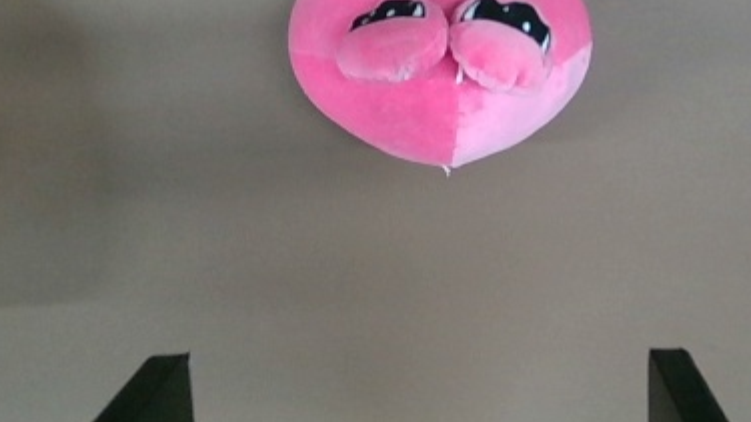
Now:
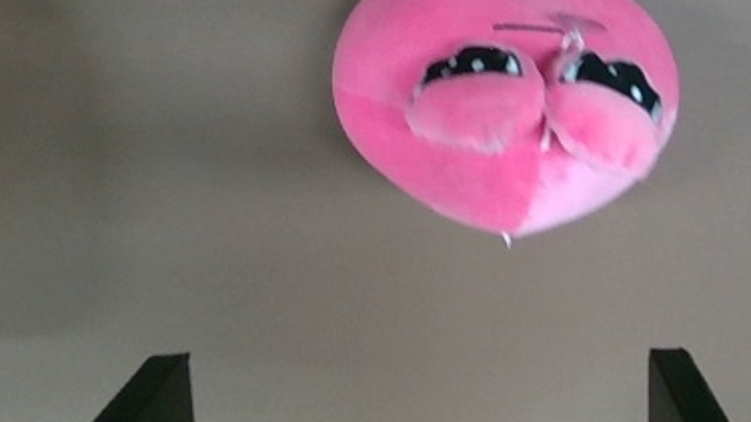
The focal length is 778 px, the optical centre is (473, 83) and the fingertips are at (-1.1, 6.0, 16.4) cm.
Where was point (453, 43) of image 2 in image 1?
out of view
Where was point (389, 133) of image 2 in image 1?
[333, 83]
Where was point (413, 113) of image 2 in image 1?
[341, 57]
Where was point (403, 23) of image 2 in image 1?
out of view
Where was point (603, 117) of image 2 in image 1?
[495, 46]
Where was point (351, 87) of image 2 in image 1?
[300, 48]
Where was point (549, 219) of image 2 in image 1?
[476, 146]
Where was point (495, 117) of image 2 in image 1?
[403, 51]
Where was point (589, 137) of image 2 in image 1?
[485, 63]
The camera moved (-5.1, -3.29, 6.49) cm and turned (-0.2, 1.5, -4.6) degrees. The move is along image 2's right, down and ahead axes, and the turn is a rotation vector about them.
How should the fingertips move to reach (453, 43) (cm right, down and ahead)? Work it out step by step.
Same point in image 1: out of view, so can't triangulate
Depth by eye ≈ 36.1 cm
Right of the camera = (x − centre x) × depth / focal length = (453 − 473) × 36.1 / 778 = -0.9 cm
Down from the camera = (y − centre y) × depth / focal length = (43 − 83) × 36.1 / 778 = -1.9 cm
From the fingertips = (right, down, depth) − fingertips = (-0.9, -1.9, 36.1) − (-1.1, 6.0, 16.4) = (0.2, -7.9, 19.7) cm
Between the fingers? no
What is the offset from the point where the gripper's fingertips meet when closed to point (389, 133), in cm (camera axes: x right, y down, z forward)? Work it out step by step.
Same point in image 1: (333, 83)
Lens distortion: small
With the camera's turn undone = (333, 83) rotated by (0.2, -1.5, 4.6) degrees = (312, 68)
Shift in x = 312 − 389 = -77 px
Pixels from centre = 312 − 473 = -161 px
Depth = (focal length × move right − pixels from centre × move ahead) / shift = (778 × (-5.1) − (-161) × 6.49) / (-77) = (-3967.8 − (-1044.89)) / (-77) = -2922.91 / (-77) = 38.0 cm
Right of the camera = (x − centre x) × depth / focal length = (389 − 473) × 38.0 / 778 = -4.1 cm
Down from the camera = (y − centre y) × depth / focal length = (133 − 83) × 38.0 / 778 = 2.4 cm
From the fingertips = (right, down, depth) − fingertips = (-4.1, 2.4, 38.0) − (-1.1, 6.0, 16.4) = (-3.0, -3.6, 21.6) cm
Between the fingers? no
